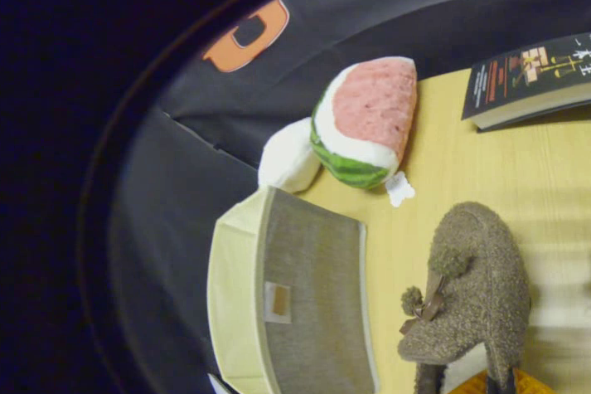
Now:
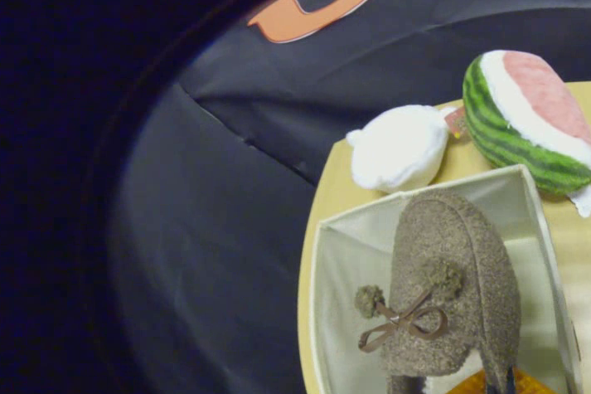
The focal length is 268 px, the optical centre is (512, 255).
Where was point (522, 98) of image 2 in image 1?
[331, 113]
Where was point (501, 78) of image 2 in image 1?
[329, 96]
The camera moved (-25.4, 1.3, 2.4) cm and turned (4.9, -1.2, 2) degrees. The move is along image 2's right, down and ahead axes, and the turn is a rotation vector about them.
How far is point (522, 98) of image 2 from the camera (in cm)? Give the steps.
In image 1: (331, 113)
Lens distortion: too large to triangulate
Depth: about 24.1 cm
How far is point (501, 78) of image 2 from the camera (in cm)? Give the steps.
In image 1: (329, 96)
Lens distortion: too large to triangulate
Depth: about 24.4 cm
